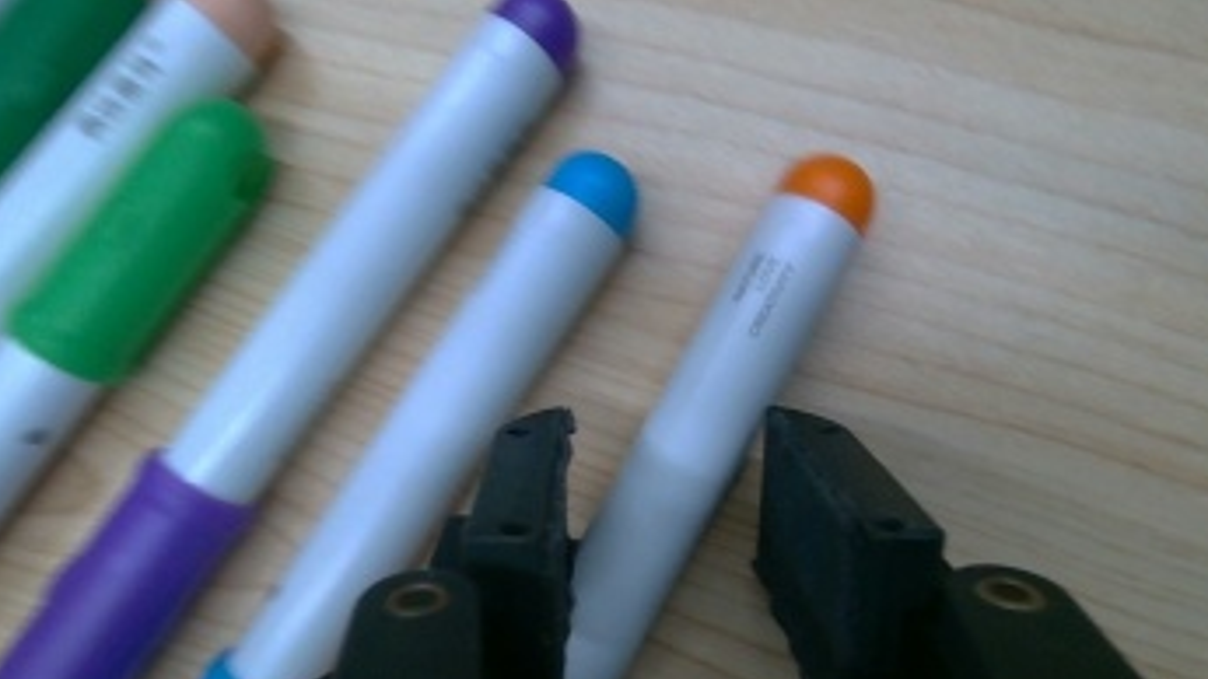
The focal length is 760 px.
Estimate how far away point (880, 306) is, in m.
0.116
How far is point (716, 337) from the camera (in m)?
0.107
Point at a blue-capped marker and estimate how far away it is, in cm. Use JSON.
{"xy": [537, 285], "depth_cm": 10.8}
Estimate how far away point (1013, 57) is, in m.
0.118
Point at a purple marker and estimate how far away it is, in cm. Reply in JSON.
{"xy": [124, 589], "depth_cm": 10.7}
